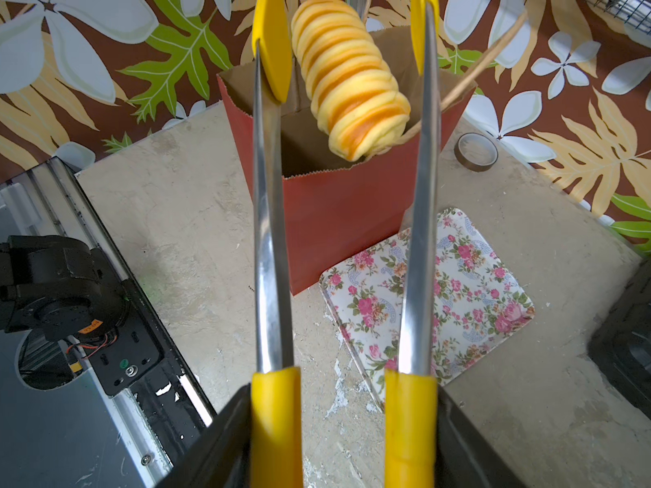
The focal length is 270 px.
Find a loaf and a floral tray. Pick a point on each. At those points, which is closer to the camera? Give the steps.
Loaf: pixel (359, 107), depth ≈ 16.6 cm
Floral tray: pixel (484, 307), depth ≈ 44.1 cm
Comparison: 16.6 < 44.1
Closer: loaf
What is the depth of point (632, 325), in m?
0.387
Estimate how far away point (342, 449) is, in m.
0.349
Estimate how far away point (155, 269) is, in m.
0.421
